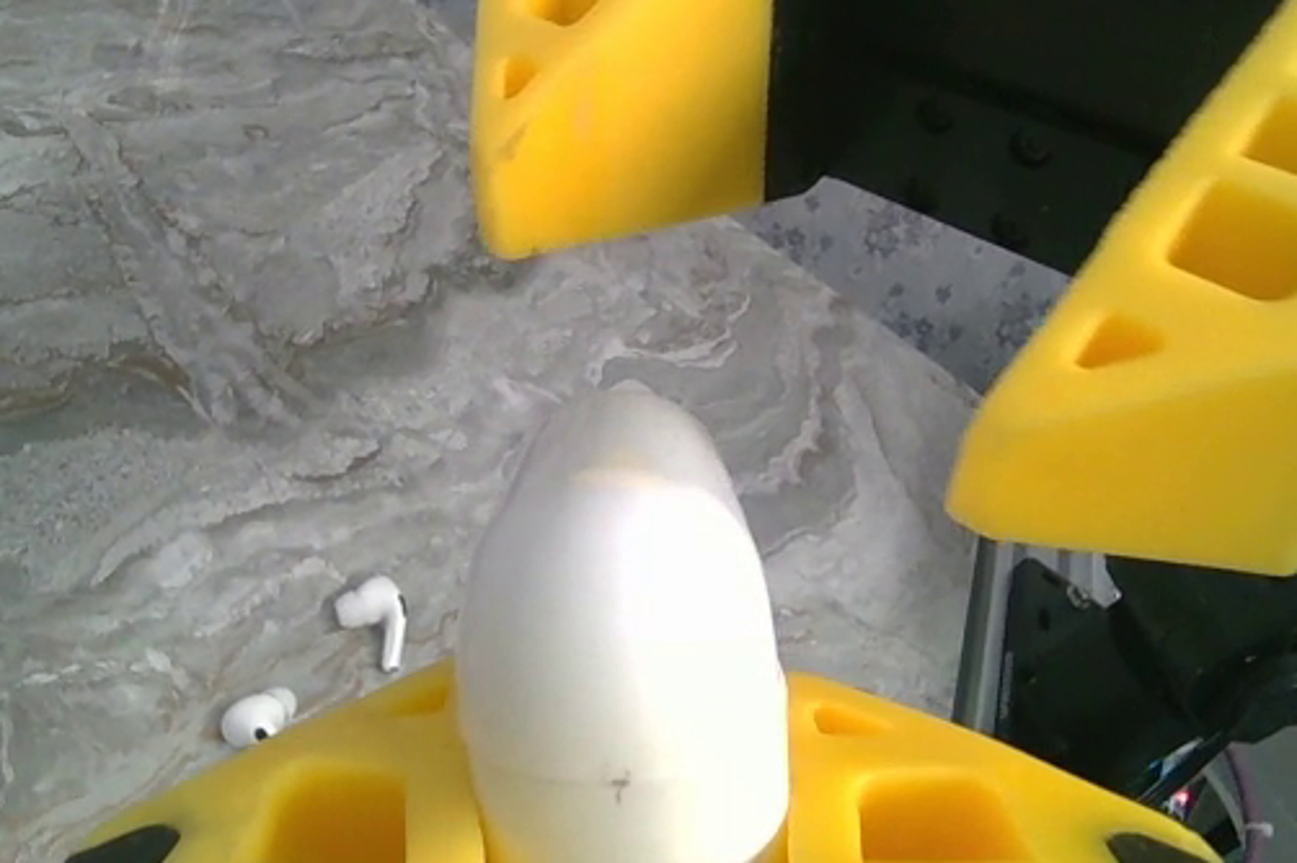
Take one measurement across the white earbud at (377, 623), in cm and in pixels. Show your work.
Actual span ≈ 2.2 cm
Edges: (339, 623), (404, 623)
Span in the image = 404 - 339 = 65 px
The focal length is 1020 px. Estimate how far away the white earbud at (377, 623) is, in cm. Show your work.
Depth = focal length * actual span / span in the image = 1020 * 2.2 / 65 = 34.5 cm
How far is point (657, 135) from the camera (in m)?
0.14
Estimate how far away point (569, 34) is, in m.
0.12
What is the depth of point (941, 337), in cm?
75.1
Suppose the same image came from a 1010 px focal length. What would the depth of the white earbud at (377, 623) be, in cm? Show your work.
Depth = focal length * actual span / span in the image = 1010 * 2.2 / 65 = 34.2 cm
